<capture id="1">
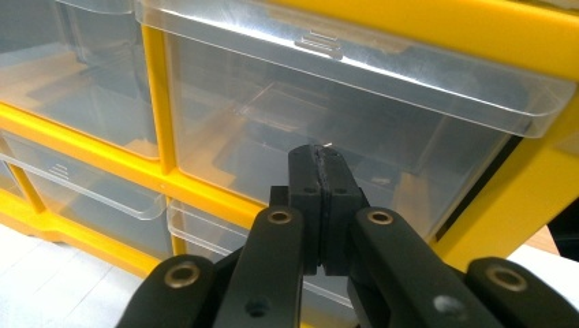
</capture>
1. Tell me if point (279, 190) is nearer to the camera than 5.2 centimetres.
No
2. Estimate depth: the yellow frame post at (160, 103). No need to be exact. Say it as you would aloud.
Eleven centimetres
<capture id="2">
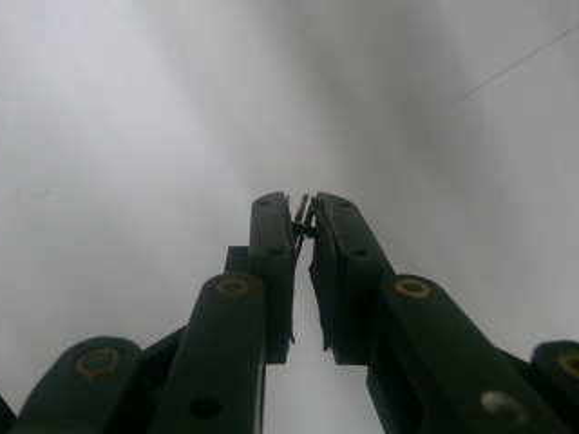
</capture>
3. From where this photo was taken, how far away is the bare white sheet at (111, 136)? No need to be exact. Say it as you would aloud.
Fourteen centimetres
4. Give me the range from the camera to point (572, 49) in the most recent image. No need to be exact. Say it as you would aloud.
Sixteen centimetres
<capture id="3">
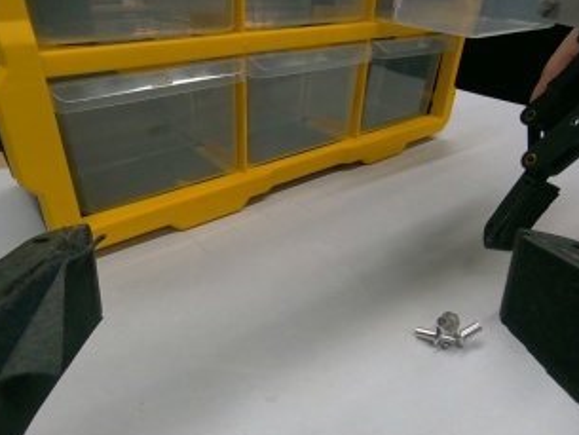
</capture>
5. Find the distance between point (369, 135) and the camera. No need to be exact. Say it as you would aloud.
Thirty-eight centimetres
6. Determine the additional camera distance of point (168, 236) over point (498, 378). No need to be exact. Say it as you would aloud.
Eight centimetres
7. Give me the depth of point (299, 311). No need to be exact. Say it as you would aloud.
Twenty-two centimetres
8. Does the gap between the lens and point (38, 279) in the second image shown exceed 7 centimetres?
Yes
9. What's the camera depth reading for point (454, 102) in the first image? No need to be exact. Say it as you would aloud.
Eight centimetres
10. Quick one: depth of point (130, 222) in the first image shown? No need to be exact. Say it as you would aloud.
Nineteen centimetres
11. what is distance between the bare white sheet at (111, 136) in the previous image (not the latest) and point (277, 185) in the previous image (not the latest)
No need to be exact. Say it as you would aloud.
Six centimetres
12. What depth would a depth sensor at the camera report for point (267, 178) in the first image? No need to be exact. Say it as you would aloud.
Eleven centimetres
